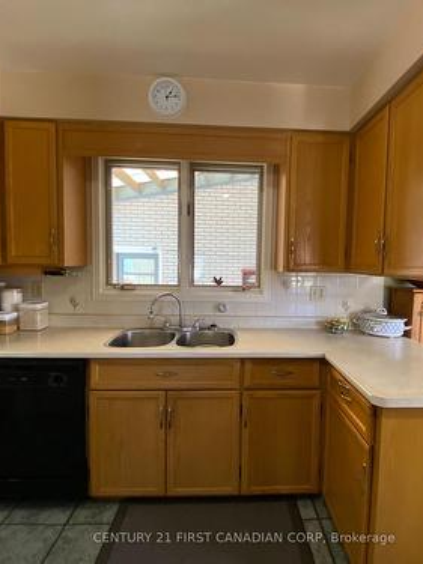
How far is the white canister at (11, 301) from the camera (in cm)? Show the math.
Opposite edges: (11, 287), (11, 311)
Physical size ~ 15.9 cm
Size in pixels = 311 - 287 = 24 px
Focal length ~ 330 px
Distance = focal length * physical size / size in pixels = 330 * 15.9 / 24 = 218.6 cm
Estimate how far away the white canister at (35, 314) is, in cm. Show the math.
Opposite edges: (18, 315), (48, 315)
Physical size ~ 20.2 cm
Size in pixels = 48 - 18 = 30 px
Distance = focal length * physical size / size in pixels = 330 * 20.2 / 30 = 222.2 cm
